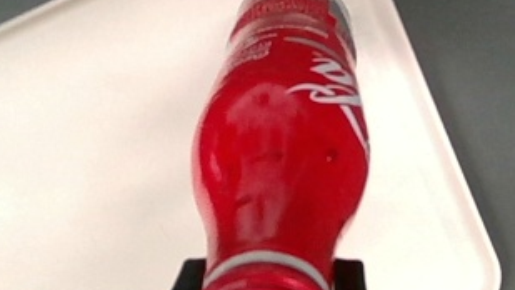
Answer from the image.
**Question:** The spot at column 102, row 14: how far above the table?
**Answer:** 0.0 inches.

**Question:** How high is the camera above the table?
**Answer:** 13.7 inches.

